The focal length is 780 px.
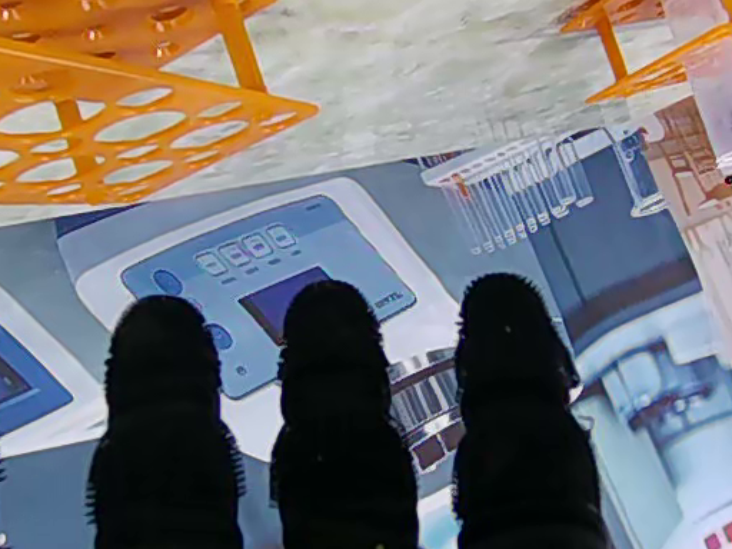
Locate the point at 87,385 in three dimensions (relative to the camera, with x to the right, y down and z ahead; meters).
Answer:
(-0.234, 0.094, 0.653)

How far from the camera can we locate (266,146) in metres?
0.552

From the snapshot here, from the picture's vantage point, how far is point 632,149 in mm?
1368

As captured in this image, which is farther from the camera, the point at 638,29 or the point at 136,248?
the point at 136,248

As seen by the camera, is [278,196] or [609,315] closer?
[278,196]

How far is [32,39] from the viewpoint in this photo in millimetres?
263

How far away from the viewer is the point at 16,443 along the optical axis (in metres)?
0.601

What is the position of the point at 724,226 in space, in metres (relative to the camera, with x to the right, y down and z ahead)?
(0.809, -0.108, 1.779)

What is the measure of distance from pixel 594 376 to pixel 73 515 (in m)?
0.874

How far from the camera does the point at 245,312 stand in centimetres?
78.7

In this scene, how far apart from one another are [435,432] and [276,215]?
31.0cm

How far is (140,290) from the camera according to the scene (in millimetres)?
716

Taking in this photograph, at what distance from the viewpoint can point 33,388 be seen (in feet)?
2.048

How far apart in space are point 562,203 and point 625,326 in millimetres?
231

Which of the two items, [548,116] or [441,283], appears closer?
[548,116]

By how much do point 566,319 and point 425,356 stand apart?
0.385 metres

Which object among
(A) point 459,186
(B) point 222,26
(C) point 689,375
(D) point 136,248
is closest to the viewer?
(B) point 222,26

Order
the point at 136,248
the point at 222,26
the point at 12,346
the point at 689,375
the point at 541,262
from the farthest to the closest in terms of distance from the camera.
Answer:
the point at 689,375
the point at 541,262
the point at 136,248
the point at 12,346
the point at 222,26

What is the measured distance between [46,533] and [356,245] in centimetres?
47.7

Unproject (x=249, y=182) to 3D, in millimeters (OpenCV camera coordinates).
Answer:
(-97, -77, 652)

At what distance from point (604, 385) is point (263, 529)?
73.1 cm

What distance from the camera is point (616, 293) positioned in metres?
1.315

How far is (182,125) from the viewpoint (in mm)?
258
